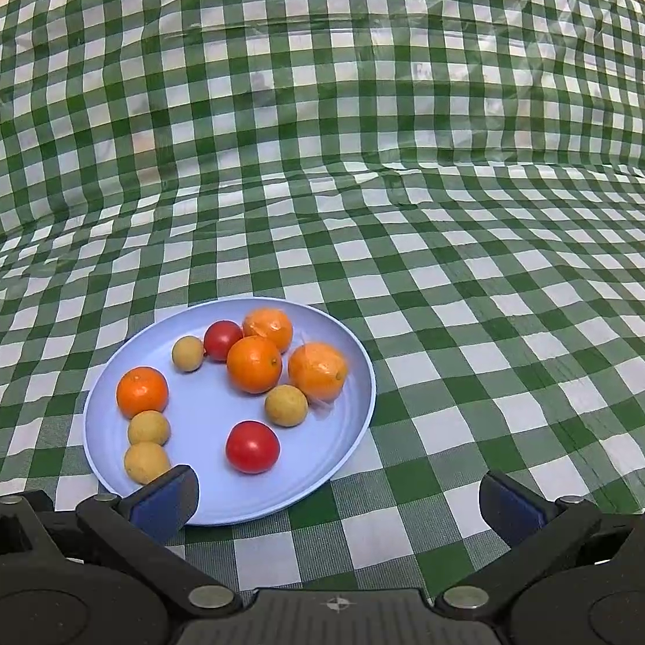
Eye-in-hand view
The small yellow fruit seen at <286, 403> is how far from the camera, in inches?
Around 10.5 in
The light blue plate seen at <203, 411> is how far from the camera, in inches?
Around 11.4 in
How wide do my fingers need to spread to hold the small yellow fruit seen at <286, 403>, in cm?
Around 2.7 cm
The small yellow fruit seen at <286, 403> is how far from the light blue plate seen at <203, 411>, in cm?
Around 6.6 cm
